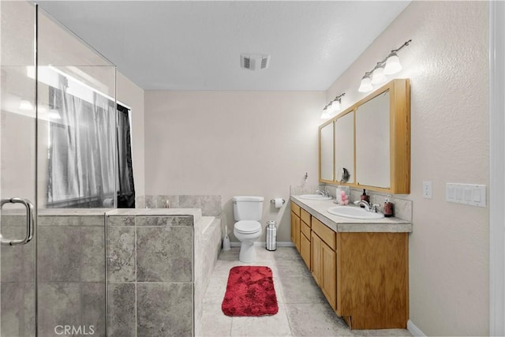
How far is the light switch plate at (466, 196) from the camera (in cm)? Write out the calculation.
Edges: (445, 193), (486, 196)
Actual size ≈ 22.0 cm
Size in the image = sqrt((486 - 445)^2 + (196 - 193)^2) = 41 px
Focal length ≈ 230 px
Depth = focal length * actual size / size in the image = 230 * 22.0 / 41 = 123.4 cm
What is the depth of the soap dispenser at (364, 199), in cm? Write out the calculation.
Edges: (364, 188), (364, 207)
Actual size ≈ 19.2 cm
Size in the image = 207 - 188 = 19 px
Depth = focal length * actual size / size in the image = 230 * 19.2 / 19 = 232.4 cm
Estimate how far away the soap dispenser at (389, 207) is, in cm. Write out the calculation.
Edges: (389, 195), (389, 217)
Actual size ≈ 17.5 cm
Size in the image = 217 - 195 = 22 px
Depth = focal length * actual size / size in the image = 230 * 17.5 / 22 = 183.0 cm
